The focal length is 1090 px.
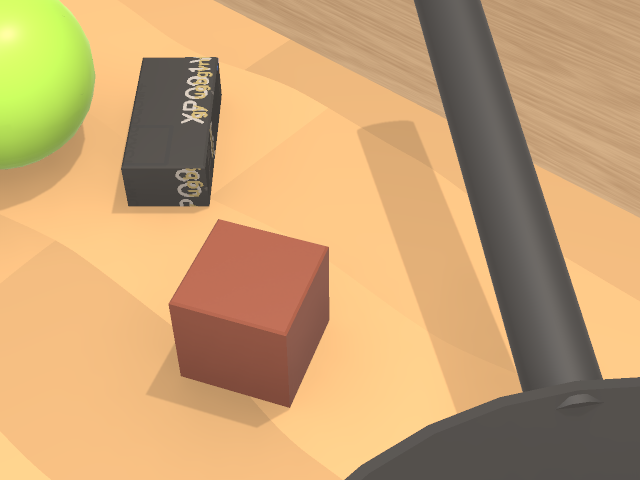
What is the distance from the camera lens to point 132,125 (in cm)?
39.8

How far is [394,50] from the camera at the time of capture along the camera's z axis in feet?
6.019

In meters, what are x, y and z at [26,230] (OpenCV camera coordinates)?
(-0.105, -0.003, 0.390)

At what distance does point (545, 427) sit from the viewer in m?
0.286

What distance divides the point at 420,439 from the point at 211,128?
0.558ft

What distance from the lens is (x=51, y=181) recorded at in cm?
40.7

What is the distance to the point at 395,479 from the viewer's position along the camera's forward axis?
273 mm

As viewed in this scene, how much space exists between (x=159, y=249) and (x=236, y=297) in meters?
0.073

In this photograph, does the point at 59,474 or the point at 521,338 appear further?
the point at 59,474

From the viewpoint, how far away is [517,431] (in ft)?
0.933

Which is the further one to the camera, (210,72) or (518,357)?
(210,72)

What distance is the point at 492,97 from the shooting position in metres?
0.340

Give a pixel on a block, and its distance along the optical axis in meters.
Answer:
[251,312], 0.315 meters

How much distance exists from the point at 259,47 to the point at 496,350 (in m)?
0.182

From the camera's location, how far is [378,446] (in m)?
0.326

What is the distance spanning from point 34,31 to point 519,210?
0.581 ft

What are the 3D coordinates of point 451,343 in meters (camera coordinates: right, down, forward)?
(0.043, 0.033, 0.353)
